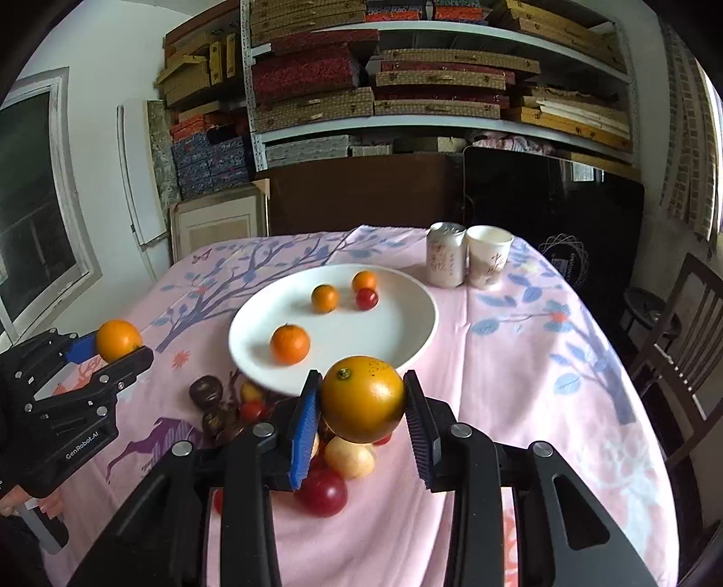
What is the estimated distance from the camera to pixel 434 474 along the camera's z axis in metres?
0.065

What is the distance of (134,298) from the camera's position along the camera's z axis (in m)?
1.109

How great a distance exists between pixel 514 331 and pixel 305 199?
3.579 ft

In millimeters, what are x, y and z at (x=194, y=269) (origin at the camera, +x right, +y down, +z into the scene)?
(-407, -93, 575)

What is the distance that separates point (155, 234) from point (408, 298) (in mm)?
1528

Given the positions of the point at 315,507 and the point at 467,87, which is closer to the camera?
the point at 315,507

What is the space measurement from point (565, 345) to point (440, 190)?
0.943 m

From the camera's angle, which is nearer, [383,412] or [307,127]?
[383,412]

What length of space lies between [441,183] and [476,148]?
0.216 m

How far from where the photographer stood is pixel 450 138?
3.321ft

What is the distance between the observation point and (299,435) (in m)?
0.076

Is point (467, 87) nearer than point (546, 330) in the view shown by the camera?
No

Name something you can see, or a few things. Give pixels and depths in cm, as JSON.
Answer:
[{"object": "darker golden-orange fruit", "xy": [363, 399], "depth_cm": 9.9}]

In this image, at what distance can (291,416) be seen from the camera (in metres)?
0.086

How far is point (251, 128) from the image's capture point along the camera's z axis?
1021 millimetres

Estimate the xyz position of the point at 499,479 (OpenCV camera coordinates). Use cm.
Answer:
(3.4, 4.3, 5.4)

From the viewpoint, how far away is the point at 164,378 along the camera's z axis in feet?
0.976

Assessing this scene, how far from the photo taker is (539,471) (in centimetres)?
5.4
